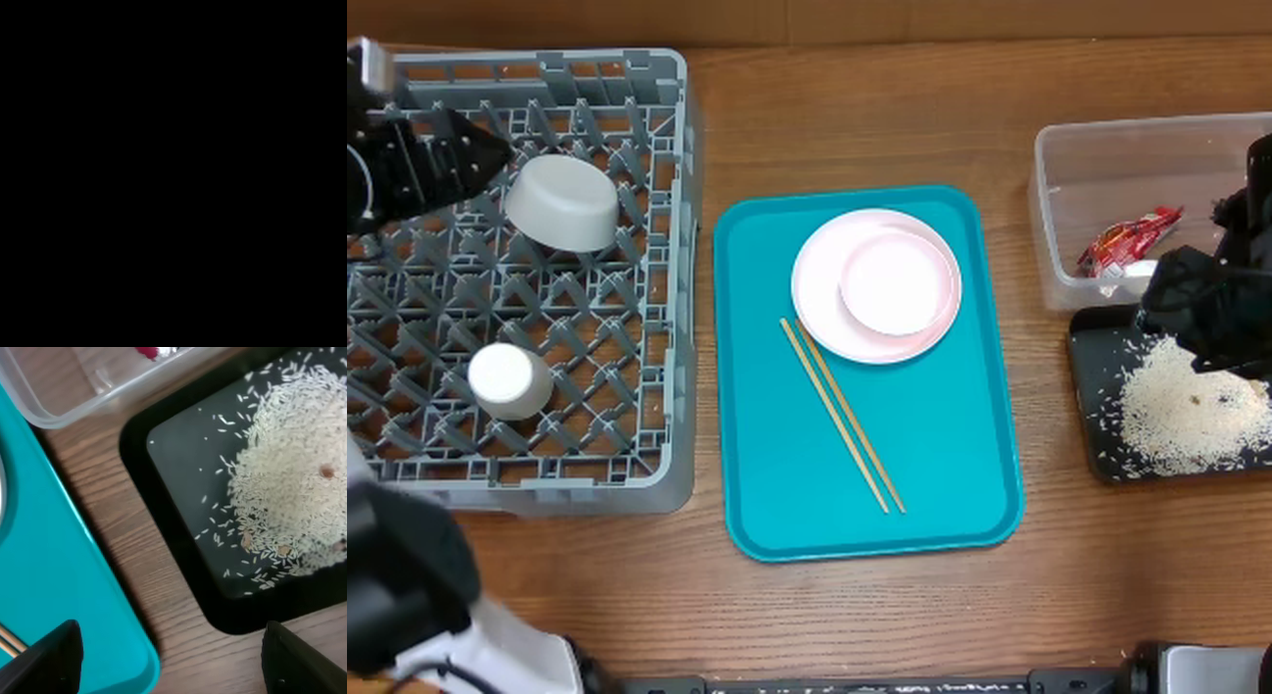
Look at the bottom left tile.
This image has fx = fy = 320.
(1) How far should you strafe to line up with the black tray @ x=183, y=465?
Solution: right by 1.0 centimetres
(2) How far should you strafe to line up with the teal tray @ x=56, y=573?
Solution: left by 11.4 centimetres
(3) up or down, tool frame, gripper line to the black tray @ x=183, y=465, how far
Solution: up by 0.5 centimetres
(4) The teal tray @ x=56, y=573 — depth?
Solution: 31.3 centimetres
(5) find the forward offset of the black tray @ x=183, y=465 from the fingertips along the approach axis
Solution: 18.8 centimetres
